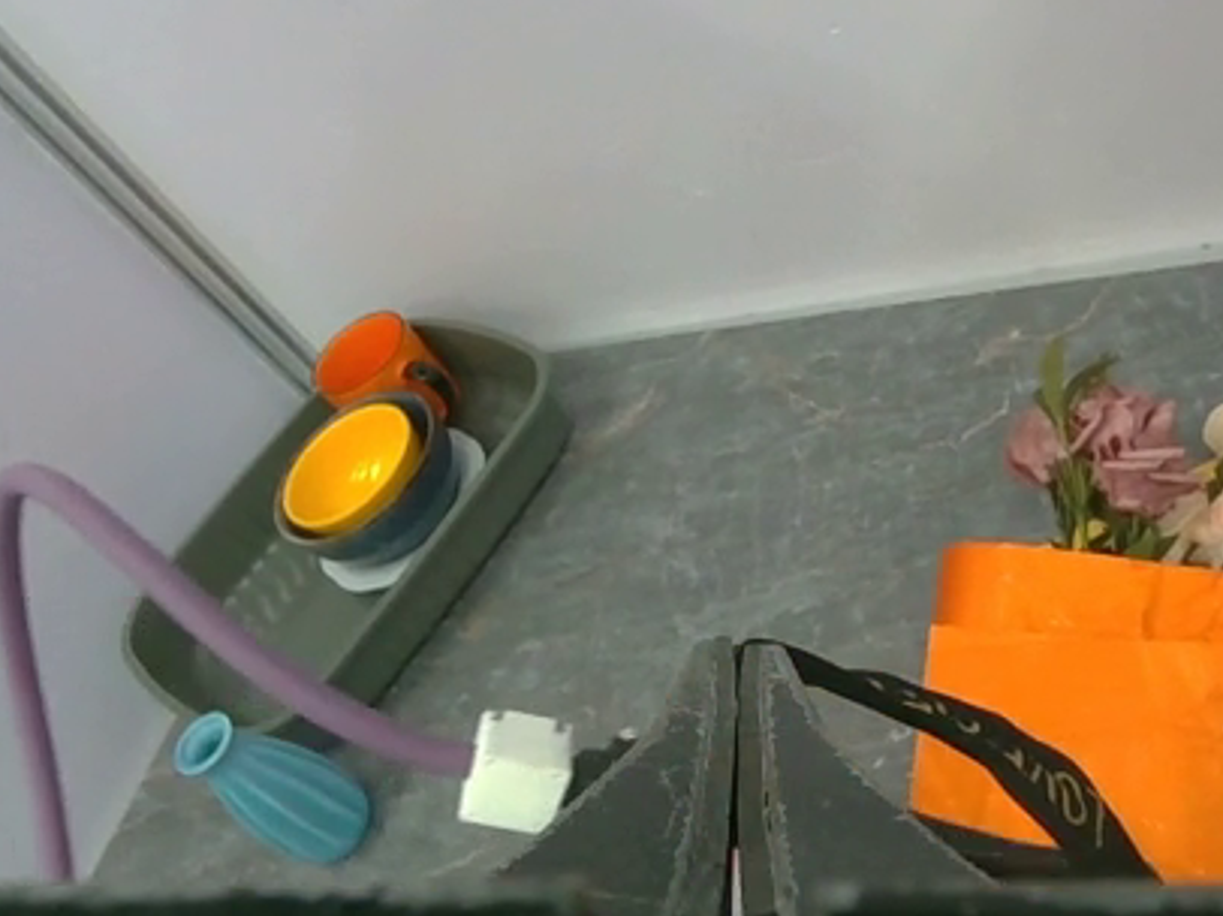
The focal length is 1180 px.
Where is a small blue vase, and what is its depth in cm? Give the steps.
Pixel: (275, 787)
Endpoints: (180, 741), (363, 833)
Apparent size = √((363 - 180)² + (833 - 741)²) = 205 px
Actual size ≈ 12.3 cm
Distance from the camera = focal length · actual size / apparent size = 1180 · 12.3 / 205 = 70.8 cm
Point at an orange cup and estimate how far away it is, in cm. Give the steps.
Pixel: (378, 357)
Endpoints: (323, 352), (451, 371)
Apparent size = √((451 - 323)² + (371 - 352)²) = 129 px
Actual size ≈ 10.7 cm
Distance from the camera = focal length · actual size / apparent size = 1180 · 10.7 / 129 = 97.9 cm
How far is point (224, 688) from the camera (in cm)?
88.1
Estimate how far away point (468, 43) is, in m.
0.773
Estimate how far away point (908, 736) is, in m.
0.629
